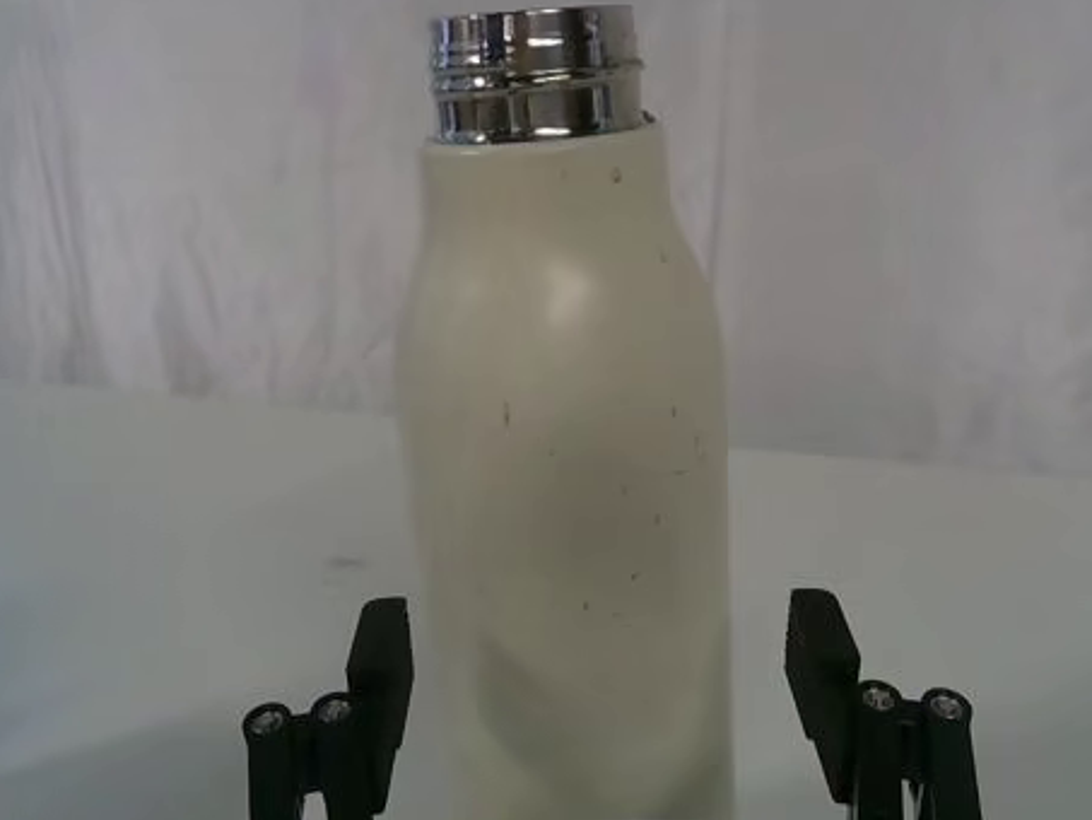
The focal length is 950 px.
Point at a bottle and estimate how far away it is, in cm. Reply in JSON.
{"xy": [562, 396], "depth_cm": 16.9}
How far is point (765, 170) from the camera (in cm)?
52.9
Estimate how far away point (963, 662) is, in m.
0.334
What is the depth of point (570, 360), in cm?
16.8
